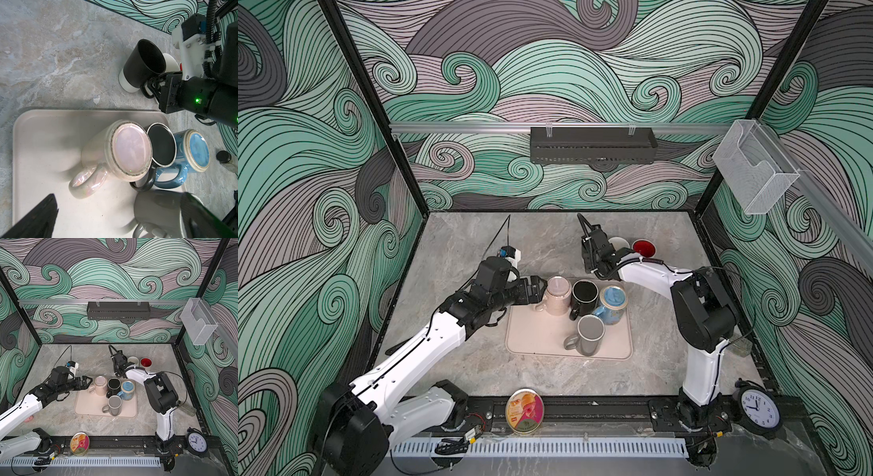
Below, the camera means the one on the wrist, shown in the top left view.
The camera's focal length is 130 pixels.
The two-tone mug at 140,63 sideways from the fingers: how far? The left-right offset of the two-tone mug at 140,63 with respect to the end effector is 50 millimeters to the right.
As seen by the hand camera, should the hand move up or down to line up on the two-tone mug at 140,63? To point right at the two-tone mug at 140,63, the image-frame shift for the gripper is up.
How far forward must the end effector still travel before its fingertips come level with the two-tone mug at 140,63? The forward offset of the two-tone mug at 140,63 from the gripper's fingertips along the approach axis is 266 millimeters.
